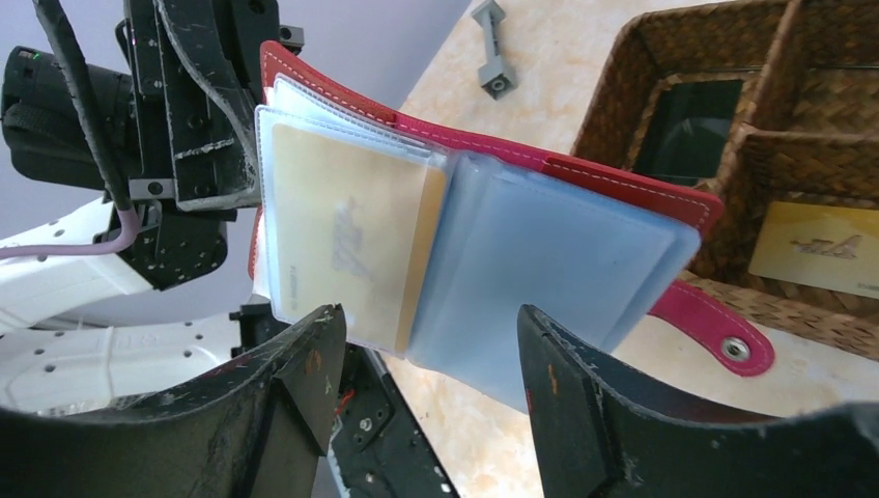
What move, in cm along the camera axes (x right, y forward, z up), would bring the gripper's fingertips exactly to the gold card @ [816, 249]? [24.6, 13.5, 2.2]
